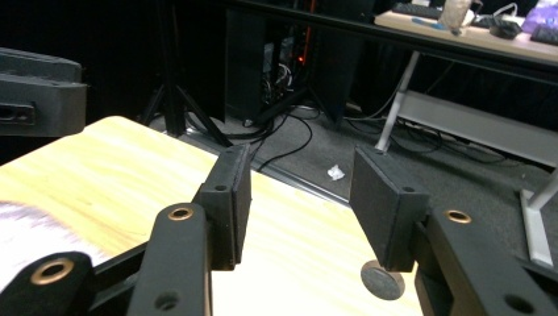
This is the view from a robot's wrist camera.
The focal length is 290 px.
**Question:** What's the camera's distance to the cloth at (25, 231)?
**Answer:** Approximately 313 millimetres.

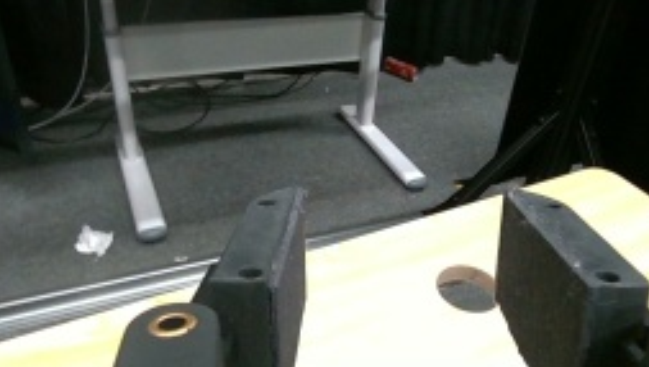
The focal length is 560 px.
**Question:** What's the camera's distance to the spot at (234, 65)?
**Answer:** Approximately 1653 millimetres.

